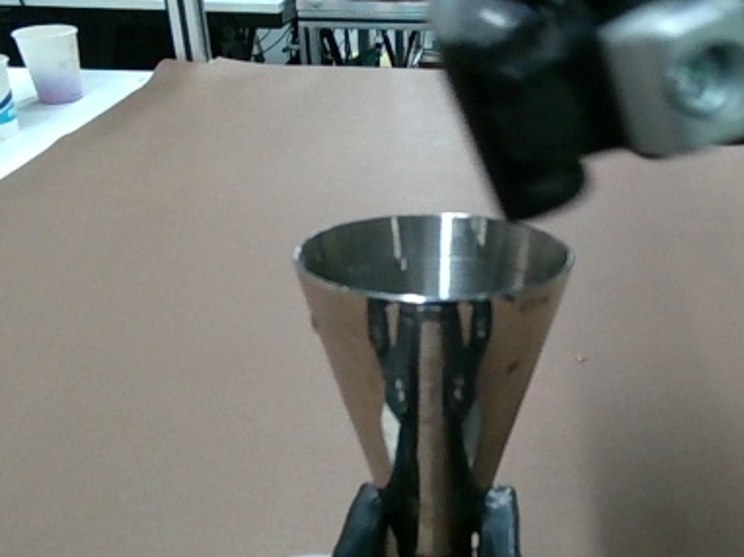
[request] If this photo were cut into a left photo and a right photo, which one, left or right, would the cup mostly be missing from?
A. left B. right
[reply] B.
[request] Suppose this picture is shown in an ordinary, unmirrored preview. Does the cup appear on the right or left side of the metal jigger?
A. left B. right
[reply] A.
